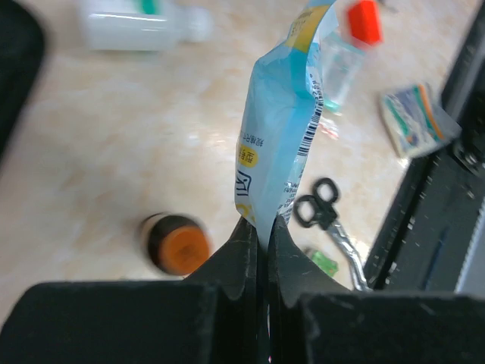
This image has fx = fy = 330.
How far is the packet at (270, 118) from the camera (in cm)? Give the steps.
Physical size ≈ 2.6 cm
Opposite edges: (244, 113), (316, 128)
Apparent size = √((316 - 244)² + (128 - 113)²) = 74 px
Depth = focal length × physical size / apparent size = 330 × 2.6 / 74 = 11.6 cm
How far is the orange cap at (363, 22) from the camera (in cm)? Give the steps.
Physical size ≈ 3.4 cm
Opposite edges: (349, 25), (379, 20)
Apparent size = √((379 - 349)² + (25 - 20)²) = 30 px
Depth = focal length × physical size / apparent size = 330 × 3.4 / 30 = 37.4 cm
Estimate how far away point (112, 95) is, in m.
0.276
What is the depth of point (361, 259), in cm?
38.4
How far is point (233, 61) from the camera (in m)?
0.328
